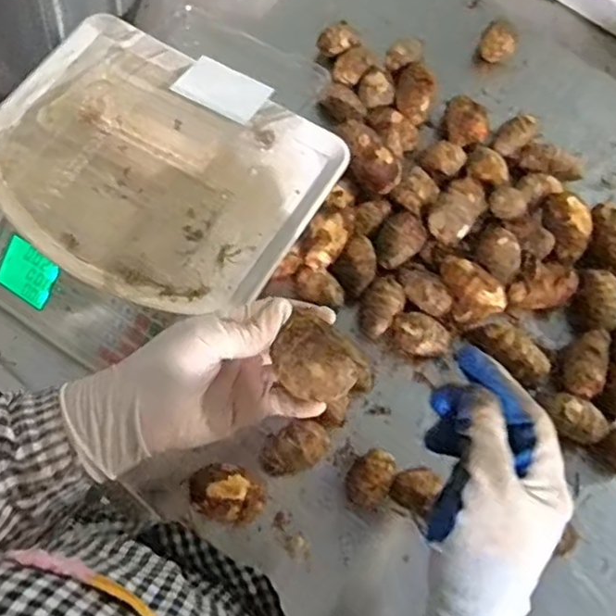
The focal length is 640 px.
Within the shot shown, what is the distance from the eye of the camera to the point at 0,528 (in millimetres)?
361

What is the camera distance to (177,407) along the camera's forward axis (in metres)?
0.379

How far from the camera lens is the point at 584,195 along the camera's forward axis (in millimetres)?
736

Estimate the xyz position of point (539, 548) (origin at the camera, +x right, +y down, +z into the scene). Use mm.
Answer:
(124, 129, 393)

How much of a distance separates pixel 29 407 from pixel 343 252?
34.6cm

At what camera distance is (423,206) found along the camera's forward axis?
26.26 inches

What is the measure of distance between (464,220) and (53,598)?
1.618 ft

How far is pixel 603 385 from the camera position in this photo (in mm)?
637

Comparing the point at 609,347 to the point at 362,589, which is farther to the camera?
the point at 362,589

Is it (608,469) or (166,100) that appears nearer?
(166,100)

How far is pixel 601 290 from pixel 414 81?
28.9 centimetres

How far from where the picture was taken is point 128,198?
1.784 ft

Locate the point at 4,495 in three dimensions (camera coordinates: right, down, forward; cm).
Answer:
(-16.6, 10.2, 35.0)

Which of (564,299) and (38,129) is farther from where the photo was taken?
(564,299)

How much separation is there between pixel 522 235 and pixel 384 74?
0.238 m

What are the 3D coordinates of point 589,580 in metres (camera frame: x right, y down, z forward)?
(0.231, 0.223, 0.610)

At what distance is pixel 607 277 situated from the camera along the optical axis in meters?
0.660

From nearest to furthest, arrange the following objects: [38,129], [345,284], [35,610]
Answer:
[35,610] < [38,129] < [345,284]

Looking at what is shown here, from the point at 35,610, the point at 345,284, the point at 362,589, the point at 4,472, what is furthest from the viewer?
the point at 362,589

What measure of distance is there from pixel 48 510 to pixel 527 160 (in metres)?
0.578

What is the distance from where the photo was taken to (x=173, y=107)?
1.887 ft

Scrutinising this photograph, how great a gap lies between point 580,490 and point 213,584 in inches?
13.51

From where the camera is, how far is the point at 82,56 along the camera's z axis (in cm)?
58.0
